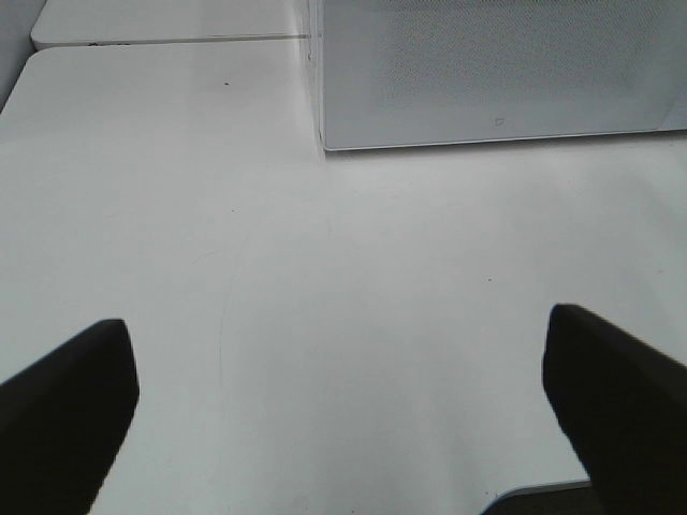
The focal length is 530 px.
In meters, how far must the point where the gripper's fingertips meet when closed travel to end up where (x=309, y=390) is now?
0.28

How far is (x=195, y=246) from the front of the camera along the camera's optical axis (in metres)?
0.48

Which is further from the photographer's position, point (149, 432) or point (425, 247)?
point (425, 247)

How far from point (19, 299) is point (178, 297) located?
5.03 inches

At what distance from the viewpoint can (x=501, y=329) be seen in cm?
42.7

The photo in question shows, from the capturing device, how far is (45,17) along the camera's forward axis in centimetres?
73.5

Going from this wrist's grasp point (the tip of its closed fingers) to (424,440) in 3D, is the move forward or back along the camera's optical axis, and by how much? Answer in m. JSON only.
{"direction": "forward", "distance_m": 0.249}

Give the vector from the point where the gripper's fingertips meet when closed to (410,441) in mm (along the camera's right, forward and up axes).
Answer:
(48, 248, -112)

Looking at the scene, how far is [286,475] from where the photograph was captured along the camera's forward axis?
13.89 inches

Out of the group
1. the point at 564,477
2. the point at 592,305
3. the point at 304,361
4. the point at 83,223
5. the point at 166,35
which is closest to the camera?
the point at 564,477

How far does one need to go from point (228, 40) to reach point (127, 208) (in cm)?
31.7

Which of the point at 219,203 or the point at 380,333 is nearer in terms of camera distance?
the point at 380,333

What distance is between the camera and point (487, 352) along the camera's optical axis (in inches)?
16.32

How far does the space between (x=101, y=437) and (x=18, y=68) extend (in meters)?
0.71

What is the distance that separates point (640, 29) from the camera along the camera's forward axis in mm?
475

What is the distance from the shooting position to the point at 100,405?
106mm

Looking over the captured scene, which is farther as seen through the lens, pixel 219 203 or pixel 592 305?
pixel 219 203

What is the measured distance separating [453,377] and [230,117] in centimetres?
37.8

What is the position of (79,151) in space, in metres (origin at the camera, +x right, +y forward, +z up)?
(-0.273, 0.558, 0.086)

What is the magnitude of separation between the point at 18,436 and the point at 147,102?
594mm

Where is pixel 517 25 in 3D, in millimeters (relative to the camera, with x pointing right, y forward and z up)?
(152, 460, 180)

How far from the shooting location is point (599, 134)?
58.8 centimetres

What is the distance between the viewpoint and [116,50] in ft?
2.25

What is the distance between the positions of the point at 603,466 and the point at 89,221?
48.9 cm

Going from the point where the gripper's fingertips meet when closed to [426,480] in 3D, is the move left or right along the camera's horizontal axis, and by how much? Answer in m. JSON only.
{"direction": "right", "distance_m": 0.056}

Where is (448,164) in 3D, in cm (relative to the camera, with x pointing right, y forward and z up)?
(11.2, 55.5, 7.3)

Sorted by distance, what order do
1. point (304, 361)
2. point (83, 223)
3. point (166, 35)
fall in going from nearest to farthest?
point (304, 361) < point (83, 223) < point (166, 35)
